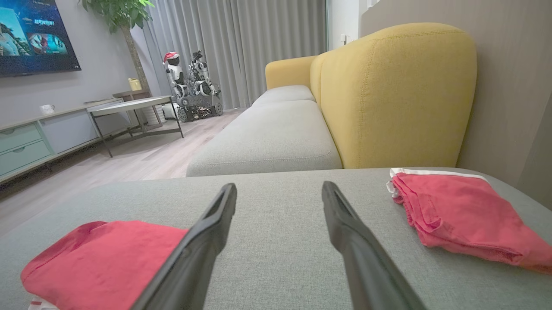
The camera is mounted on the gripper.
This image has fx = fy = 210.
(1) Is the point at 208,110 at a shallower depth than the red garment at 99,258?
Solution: No
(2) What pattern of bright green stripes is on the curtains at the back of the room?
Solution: The curtains have no bright green stripes; they are plain grey.
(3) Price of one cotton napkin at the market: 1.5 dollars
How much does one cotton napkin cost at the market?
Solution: 1.5 dollars
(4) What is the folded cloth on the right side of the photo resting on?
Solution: The folded cloth is on the grey upholstered seat.
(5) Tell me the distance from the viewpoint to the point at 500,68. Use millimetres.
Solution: 459 millimeters
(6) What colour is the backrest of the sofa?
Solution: The sofa's backrest is yellow.
